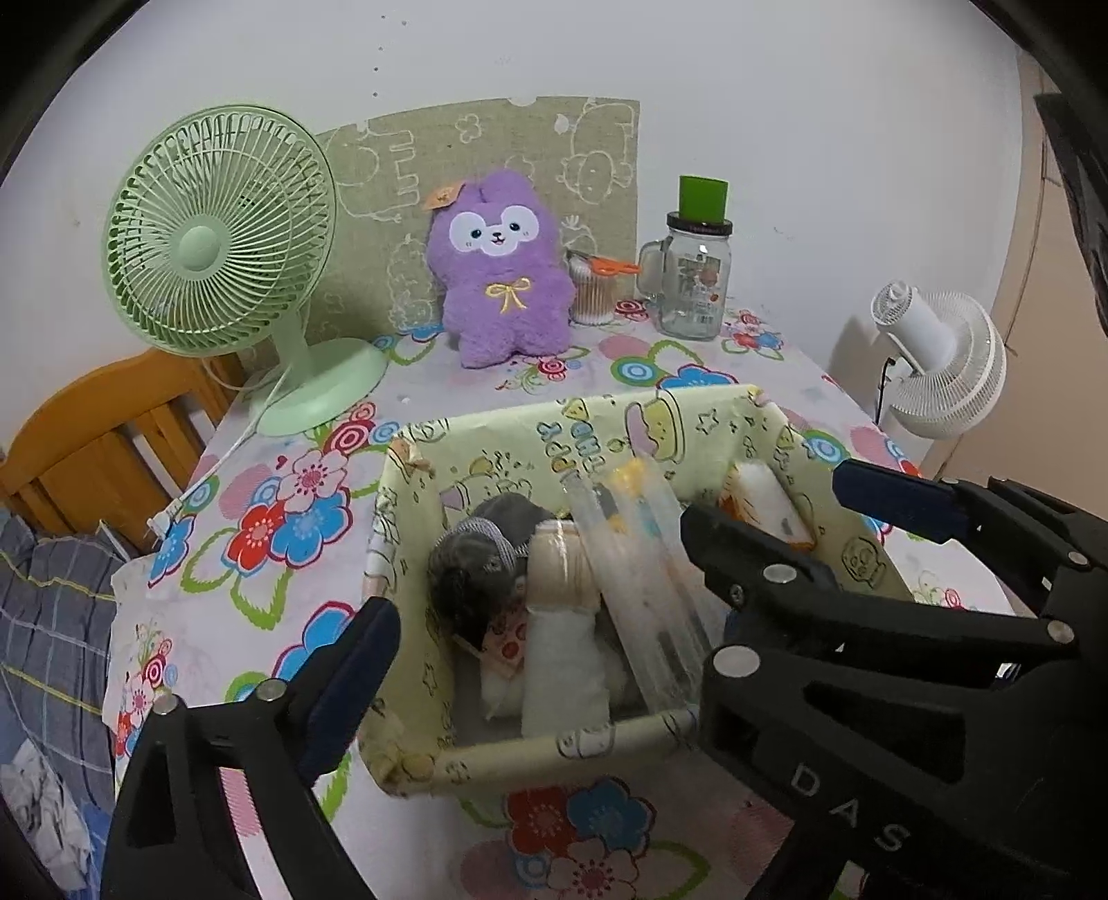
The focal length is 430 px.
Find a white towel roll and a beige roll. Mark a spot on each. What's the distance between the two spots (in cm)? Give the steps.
White towel roll: pixel (565, 665), depth ≈ 15.9 cm
Beige roll: pixel (565, 565), depth ≈ 17.3 cm
Difference across the image ≈ 3.9 cm
Depth difference = 17.3 − 15.9 = 1.4 cm
Distance = √(difference across the image² + depth difference²) = √(3.9² + 1.4²) = 4.1 cm
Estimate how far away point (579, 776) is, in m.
0.095
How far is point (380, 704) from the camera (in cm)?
10.7
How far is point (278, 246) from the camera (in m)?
0.225
